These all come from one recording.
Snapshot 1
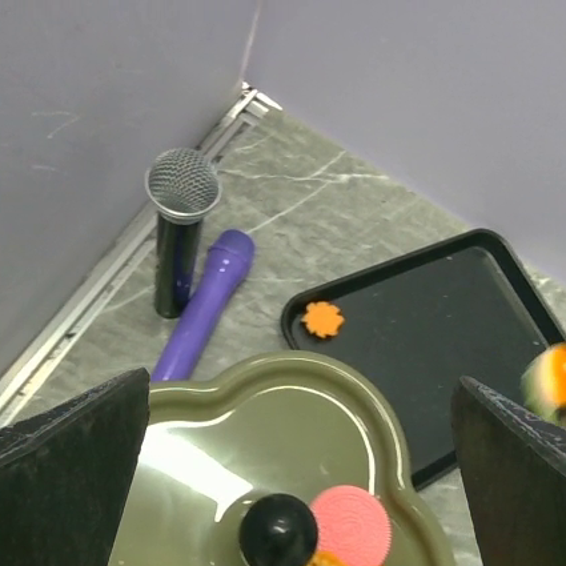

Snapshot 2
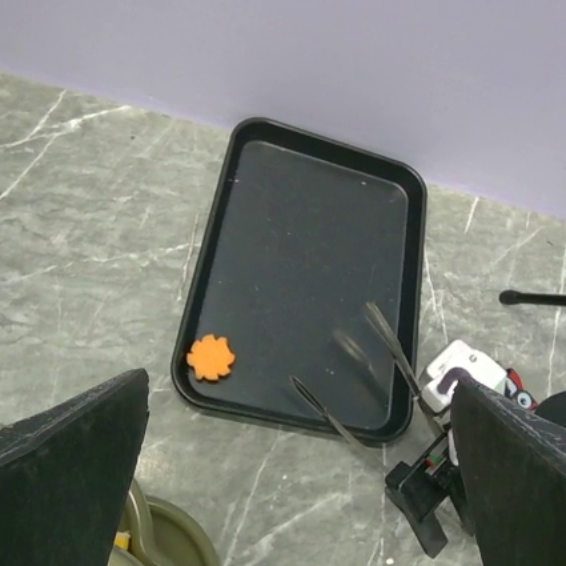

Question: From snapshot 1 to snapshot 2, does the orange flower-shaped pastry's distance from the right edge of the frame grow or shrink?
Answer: Grow.

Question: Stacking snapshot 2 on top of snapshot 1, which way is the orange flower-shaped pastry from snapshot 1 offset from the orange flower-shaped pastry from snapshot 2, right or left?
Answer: Right.

